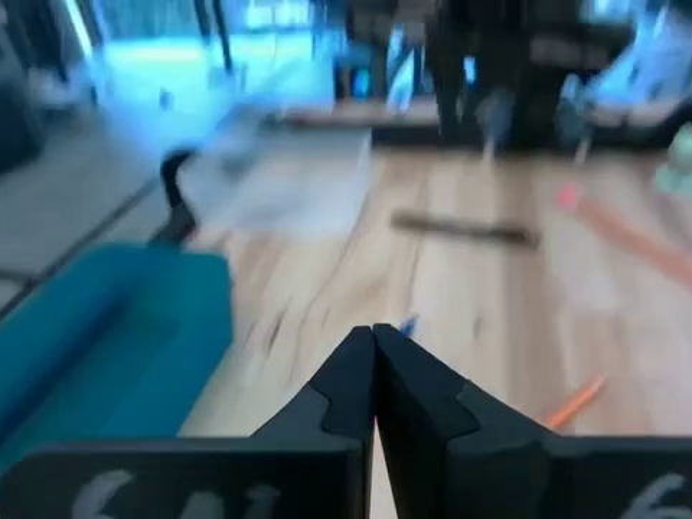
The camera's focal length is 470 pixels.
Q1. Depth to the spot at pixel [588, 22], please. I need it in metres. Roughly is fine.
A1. 0.29 m

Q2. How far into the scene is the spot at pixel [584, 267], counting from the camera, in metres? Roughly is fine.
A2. 0.41 m

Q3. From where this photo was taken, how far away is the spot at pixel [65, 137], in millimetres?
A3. 3099 mm

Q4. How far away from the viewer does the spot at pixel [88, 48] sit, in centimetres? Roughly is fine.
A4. 423 cm

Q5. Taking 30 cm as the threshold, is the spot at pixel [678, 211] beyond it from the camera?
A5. yes

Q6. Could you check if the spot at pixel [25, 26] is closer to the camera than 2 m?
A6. no

